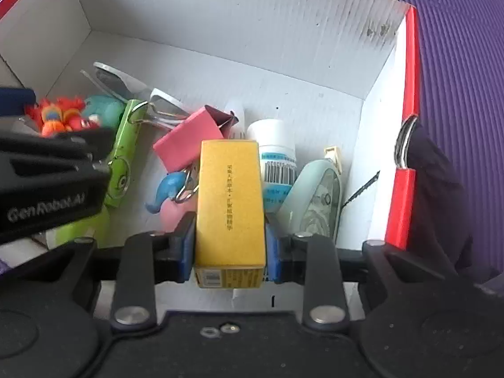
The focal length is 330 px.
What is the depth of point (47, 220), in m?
0.093
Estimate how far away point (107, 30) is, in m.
0.301
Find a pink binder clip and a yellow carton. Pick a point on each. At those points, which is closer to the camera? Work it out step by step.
Pink binder clip: pixel (189, 132), depth ≈ 20.3 cm
Yellow carton: pixel (229, 194), depth ≈ 13.7 cm
Depths: 13.7 < 20.3
Closer: yellow carton
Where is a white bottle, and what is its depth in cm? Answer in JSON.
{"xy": [274, 150], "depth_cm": 21.1}
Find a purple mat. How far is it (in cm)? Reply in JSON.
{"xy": [482, 16], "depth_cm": 38.4}
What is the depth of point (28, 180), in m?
0.083
